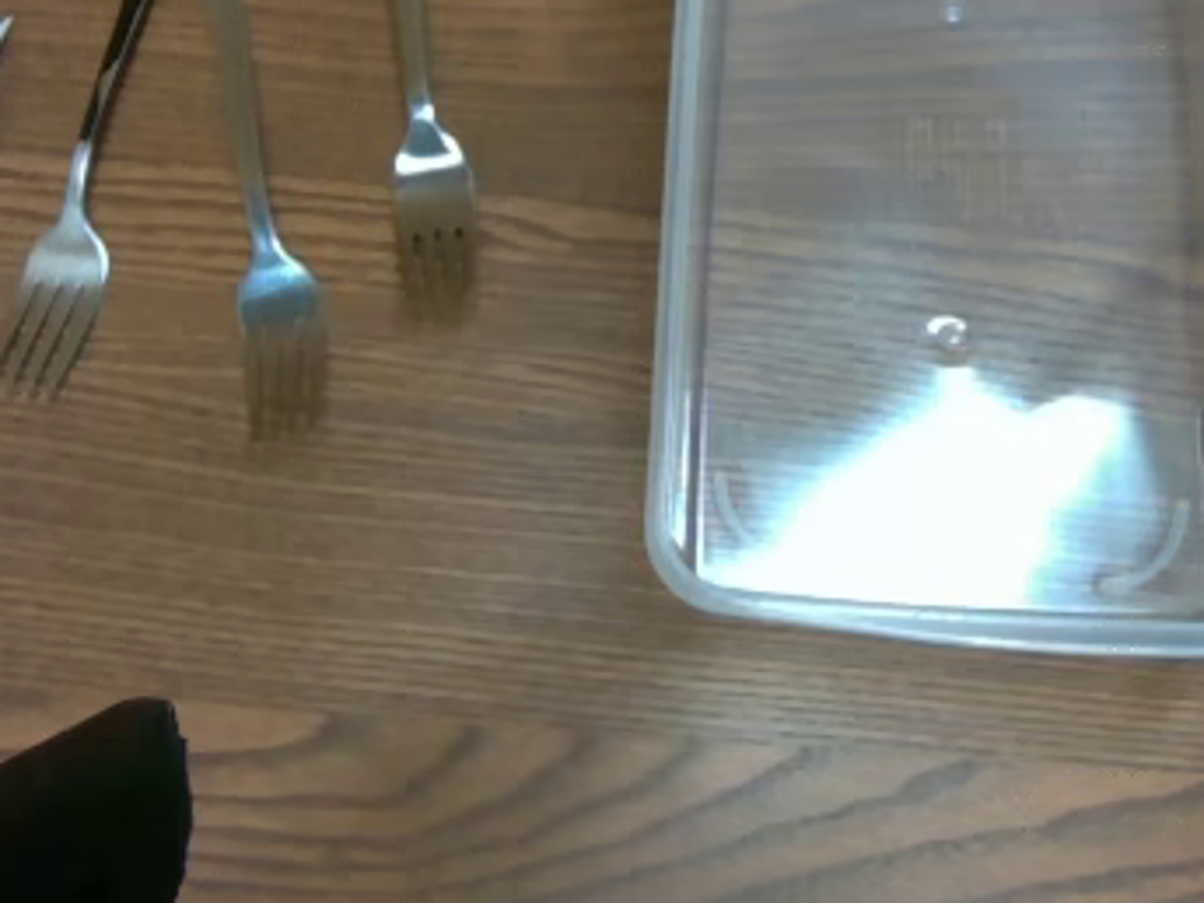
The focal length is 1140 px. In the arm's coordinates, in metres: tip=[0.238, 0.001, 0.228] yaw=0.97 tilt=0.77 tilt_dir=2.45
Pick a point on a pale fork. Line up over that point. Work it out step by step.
Pale fork: pixel (278, 295)
Going straight down, the gripper lands at: (667, 728)
Error right in the picture ≈ -0.122 m
Error up in the picture ≈ 0.125 m
Picture right, in the arm's axes = (cos(yaw), sin(yaw)) = (cos(0.97), sin(0.97)) = (0.565, 0.825)
Picture up, in the arm's axes = (-sin(yaw), cos(yaw)) = (-0.825, 0.565)
Move = error right * picture right + error up * picture up = -0.122 * (0.565, 0.825) + 0.125 * (-0.825, 0.565) = (-0.172, -0.030) m
Target = tip + move = (0.238, 0.001) + (-0.172, -0.030) = (0.066, -0.029) m
Length of the move = sqrt((-0.172)^2 + (-0.030)^2) = 0.175 m
Lined up before moving (within 0.02 m)? 0.175 >= 0.02, so no
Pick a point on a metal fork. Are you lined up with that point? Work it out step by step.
Metal fork: pixel (435, 190)
Going straight down, the gripper lands at: (667, 728)
Error right in the picture ≈ -0.077 m
Error up in the picture ≈ 0.162 m
Picture right, in the arm's axes = (cos(yaw), sin(yaw)) = (cos(0.97), sin(0.97)) = (0.565, 0.825)
Picture up, in the arm's axes = (-sin(yaw), cos(yaw)) = (-0.825, 0.565)
Move = error right * picture right + error up * picture up = -0.077 * (0.565, 0.825) + 0.162 * (-0.825, 0.565) = (-0.177, 0.028) m
Target = tip + move = (0.238, 0.001) + (-0.177, 0.028) = (0.061, 0.029) m
Length of the move = sqrt((-0.177)^2 + 0.028^2) = 0.179 m
Lined up (within 0.02 m)? 0.179 >= 0.02, so no
